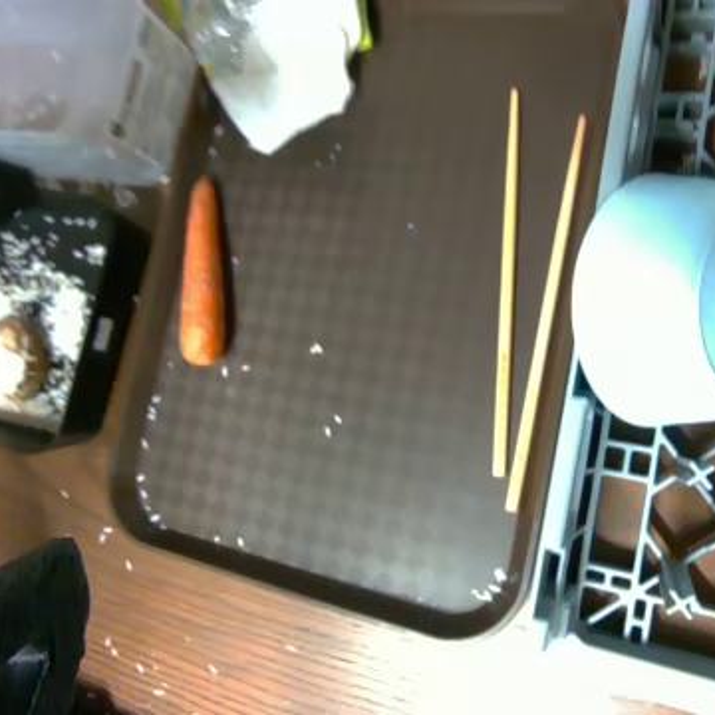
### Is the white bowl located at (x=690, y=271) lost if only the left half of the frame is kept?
yes

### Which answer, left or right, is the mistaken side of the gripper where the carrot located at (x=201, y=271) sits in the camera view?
right

